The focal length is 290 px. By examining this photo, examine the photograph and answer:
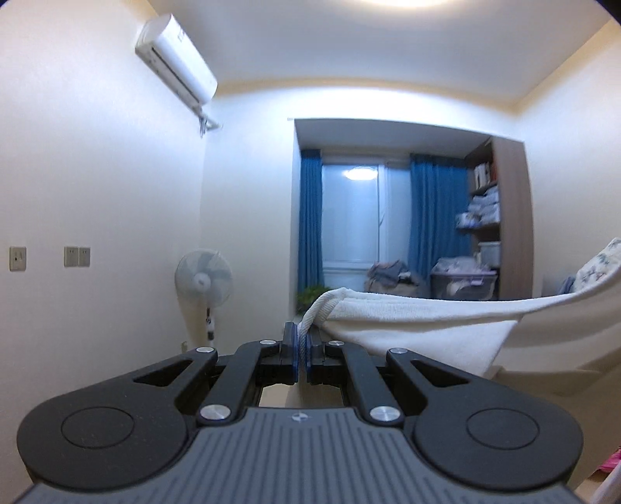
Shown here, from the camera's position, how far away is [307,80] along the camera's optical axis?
2317 mm

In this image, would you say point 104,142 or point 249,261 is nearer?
point 104,142

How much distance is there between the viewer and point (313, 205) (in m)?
3.017

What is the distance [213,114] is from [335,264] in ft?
6.505

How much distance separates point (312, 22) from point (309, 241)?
2099mm

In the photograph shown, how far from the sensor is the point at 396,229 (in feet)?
10.096

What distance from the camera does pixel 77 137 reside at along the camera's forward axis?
1.004m

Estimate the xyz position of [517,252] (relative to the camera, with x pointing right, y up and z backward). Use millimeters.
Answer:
(1969, 72, -2104)

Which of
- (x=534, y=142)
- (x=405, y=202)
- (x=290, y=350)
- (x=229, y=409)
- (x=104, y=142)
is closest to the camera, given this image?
(x=229, y=409)

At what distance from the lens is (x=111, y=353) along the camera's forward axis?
1365 millimetres

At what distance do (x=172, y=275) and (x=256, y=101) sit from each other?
1714mm

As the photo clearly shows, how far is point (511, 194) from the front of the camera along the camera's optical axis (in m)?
2.088

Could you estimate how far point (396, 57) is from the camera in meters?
1.831

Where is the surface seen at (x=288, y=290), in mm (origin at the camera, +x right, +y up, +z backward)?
(-112, -252, -2390)

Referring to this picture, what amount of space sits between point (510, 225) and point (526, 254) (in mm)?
324

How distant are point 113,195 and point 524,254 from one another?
3217 mm

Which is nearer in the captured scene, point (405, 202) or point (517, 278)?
point (517, 278)

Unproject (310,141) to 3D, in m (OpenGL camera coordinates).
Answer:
(0.092, 1.215, -2.797)

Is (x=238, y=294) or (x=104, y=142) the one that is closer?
(x=104, y=142)

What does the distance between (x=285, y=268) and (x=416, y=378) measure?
232.2cm

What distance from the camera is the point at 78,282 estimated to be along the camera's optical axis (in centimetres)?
113.7

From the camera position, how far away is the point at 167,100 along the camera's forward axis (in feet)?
5.538

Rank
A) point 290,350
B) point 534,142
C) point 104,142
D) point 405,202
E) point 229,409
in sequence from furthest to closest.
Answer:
point 405,202 → point 534,142 → point 104,142 → point 290,350 → point 229,409
